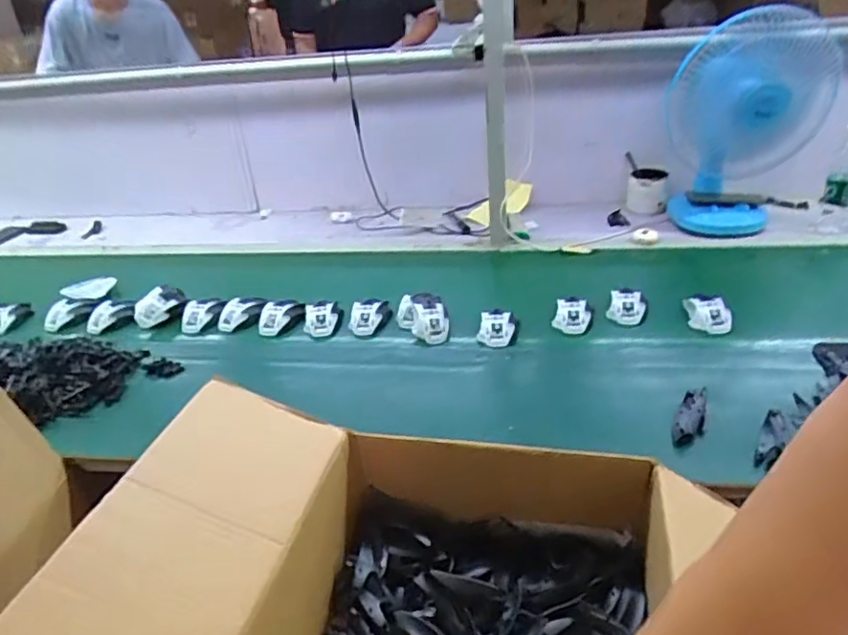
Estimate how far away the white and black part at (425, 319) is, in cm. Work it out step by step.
Edge pixels: (395, 319), (449, 319)
Actual size ≈ 10.0 cm
Size in the image = 449 - 395 = 54 px
Focal length ≈ 620 px
Depth = focal length · actual size / size in the image = 620 · 10.0 / 54 = 114.8 cm
